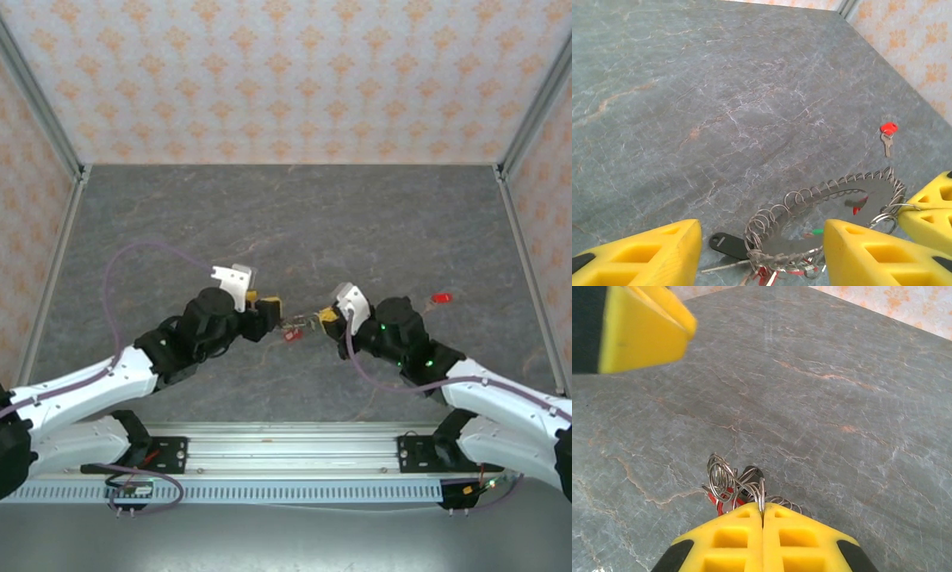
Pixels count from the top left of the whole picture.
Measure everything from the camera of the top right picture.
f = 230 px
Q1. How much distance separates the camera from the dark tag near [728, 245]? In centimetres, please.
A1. 23.1 centimetres

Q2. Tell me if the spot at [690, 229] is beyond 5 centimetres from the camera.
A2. Yes

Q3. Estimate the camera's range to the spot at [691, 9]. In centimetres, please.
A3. 46.6 centimetres

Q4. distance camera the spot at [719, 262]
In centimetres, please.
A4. 22.7 centimetres

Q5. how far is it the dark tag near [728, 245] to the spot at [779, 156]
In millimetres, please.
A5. 139 millimetres

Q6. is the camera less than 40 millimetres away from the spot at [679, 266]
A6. No

